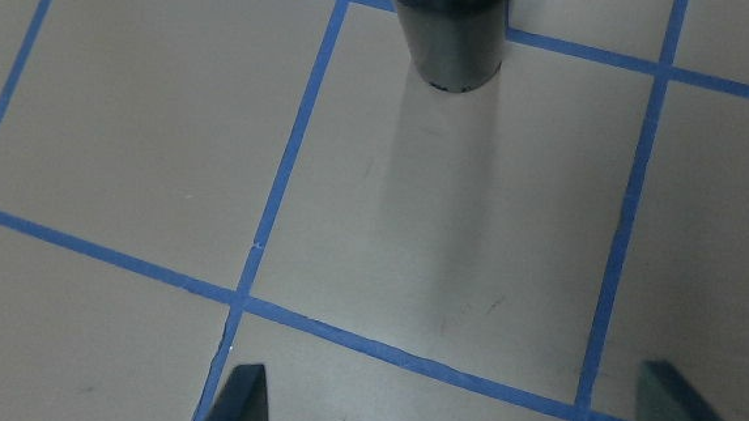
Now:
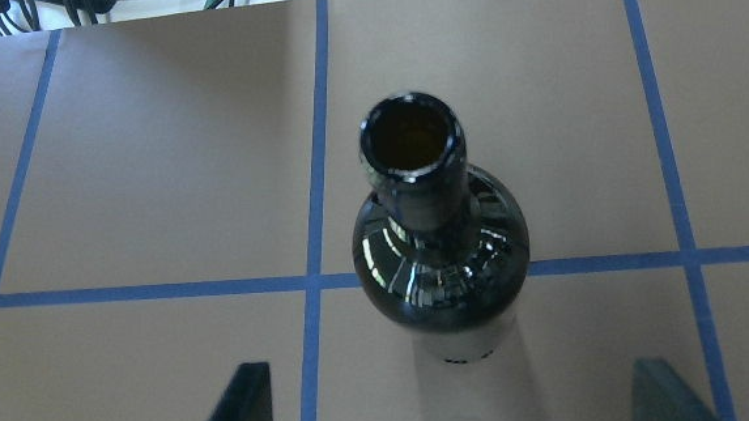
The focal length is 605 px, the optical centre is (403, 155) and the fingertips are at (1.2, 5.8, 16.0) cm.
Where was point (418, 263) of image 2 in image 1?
out of view
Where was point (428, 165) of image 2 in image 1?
out of view
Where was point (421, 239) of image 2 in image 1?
out of view
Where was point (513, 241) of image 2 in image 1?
out of view
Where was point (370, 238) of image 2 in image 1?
out of view
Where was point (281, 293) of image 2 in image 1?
out of view
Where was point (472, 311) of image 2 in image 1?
[458, 4]
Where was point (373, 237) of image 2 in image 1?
out of view
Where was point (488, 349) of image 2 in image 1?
[467, 83]
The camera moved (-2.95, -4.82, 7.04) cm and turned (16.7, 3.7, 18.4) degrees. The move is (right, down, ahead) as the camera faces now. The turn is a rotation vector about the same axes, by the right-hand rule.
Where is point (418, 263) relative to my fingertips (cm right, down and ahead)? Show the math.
Same point in image 1: out of view, so can't triangulate
Depth ≈ 22.5 cm
Right of the camera = (x − centre x) × depth / focal length = (418 − 403) × 22.5 / 605 = 0.6 cm
Down from the camera = (y − centre y) × depth / focal length = (263 − 155) × 22.5 / 605 = 4.0 cm
Offset = (right, down, depth) − fingertips = (0.6, 4.0, 22.5) − (1.2, 5.8, 16.0) = (-0.6, -1.8, 6.5) cm
Would closing now pinch that exact spot? no
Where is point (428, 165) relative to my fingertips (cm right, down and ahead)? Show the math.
Same point in image 1: out of view, so can't triangulate
Depth ≈ 16.9 cm
Right of the camera = (x − centre x) × depth / focal length = (428 − 403) × 16.9 / 605 = 0.7 cm
Down from the camera = (y − centre y) × depth / focal length = (165 − 155) × 16.9 / 605 = 0.3 cm
Offset = (right, down, depth) − fingertips = (0.7, 0.3, 16.9) − (1.2, 5.8, 16.0) = (-0.5, -5.5, 0.9) cm
Would closing now pinch that exact spot? no
